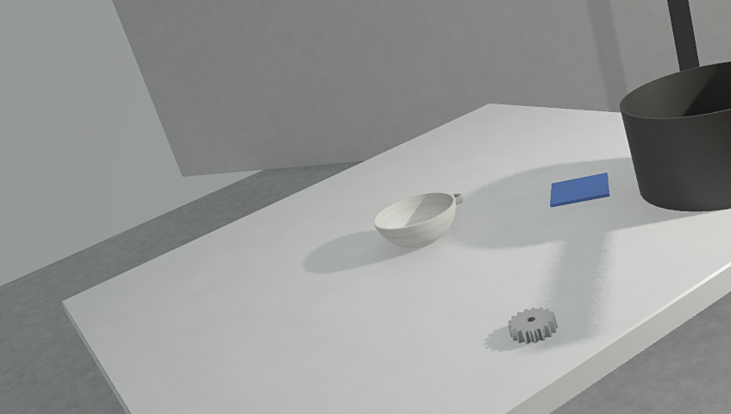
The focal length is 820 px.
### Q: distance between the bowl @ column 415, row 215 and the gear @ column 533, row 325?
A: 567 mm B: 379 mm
B

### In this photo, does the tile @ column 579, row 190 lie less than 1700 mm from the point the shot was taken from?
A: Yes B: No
A

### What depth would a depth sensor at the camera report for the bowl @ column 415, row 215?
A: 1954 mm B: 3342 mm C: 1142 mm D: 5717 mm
C

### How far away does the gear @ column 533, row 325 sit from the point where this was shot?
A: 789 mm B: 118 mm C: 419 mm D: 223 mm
A

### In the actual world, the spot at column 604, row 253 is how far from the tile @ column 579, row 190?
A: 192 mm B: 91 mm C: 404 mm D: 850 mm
A

